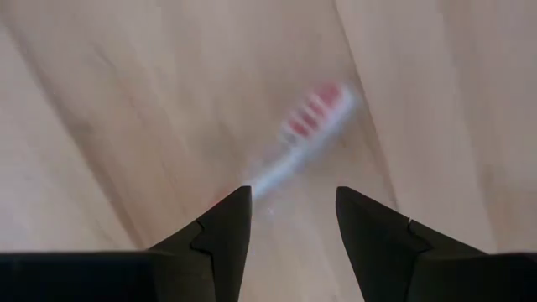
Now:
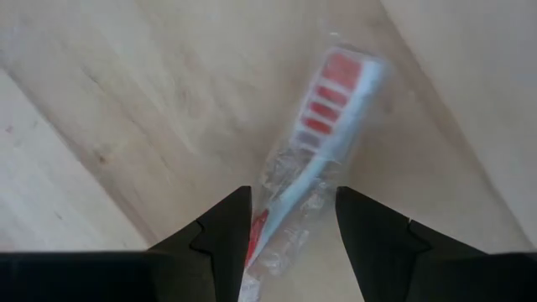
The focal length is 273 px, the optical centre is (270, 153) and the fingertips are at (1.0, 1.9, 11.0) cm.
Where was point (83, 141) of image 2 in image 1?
[79, 114]
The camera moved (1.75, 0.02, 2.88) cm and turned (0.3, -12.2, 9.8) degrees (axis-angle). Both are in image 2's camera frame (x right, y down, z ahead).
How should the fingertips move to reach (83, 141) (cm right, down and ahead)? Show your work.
Same point in image 1: (79, 114)
Lens distortion: small
Without the rotation = (79, 114) rotated by (-0.3, 12.2, -9.8) degrees = (152, 144)
Parallax in x = 152 − 83 = 69 px
Pixels from centre = 152 − 270 = -118 px
Depth = (focal length × move right − pixels from centre × move ahead) / parallax = (273 × 1.75 − (-118) × 2.88) / 69 = (477.75 − (-339.84)) / 69 = 817.59 / 69 = 11.8 cm
Right of the camera = (x − centre x) × depth / focal length = (83 − 270) × 11.8 / 273 = -8.1 cm
Down from the camera = (y − centre y) × depth / focal length = (141 − 153) × 11.8 / 273 = -0.5 cm
From the fingertips = (right, down, depth) − fingertips = (-8.1, -0.5, 11.8) − (1.0, 1.9, 11.0) = (-9.1, -2.4, 0.8) cm
Would the fingertips close on that exact spot? no
